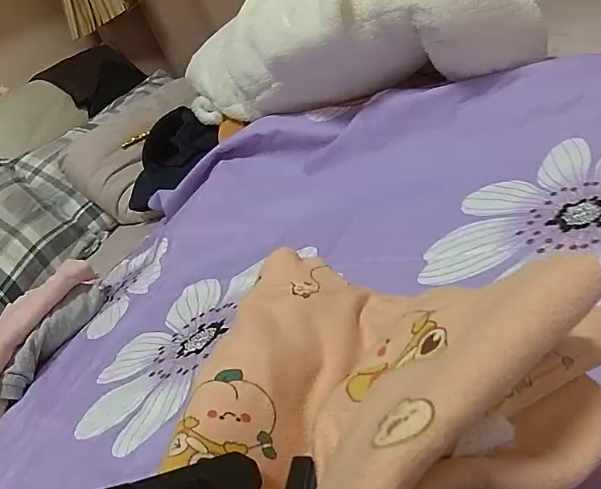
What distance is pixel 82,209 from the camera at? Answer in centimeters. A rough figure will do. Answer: 102 centimeters
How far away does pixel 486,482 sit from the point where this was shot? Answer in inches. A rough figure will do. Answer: 4 inches
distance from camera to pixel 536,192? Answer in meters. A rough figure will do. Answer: 0.39 meters
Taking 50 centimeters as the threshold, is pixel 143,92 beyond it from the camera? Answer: yes
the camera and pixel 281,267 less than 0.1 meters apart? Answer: no
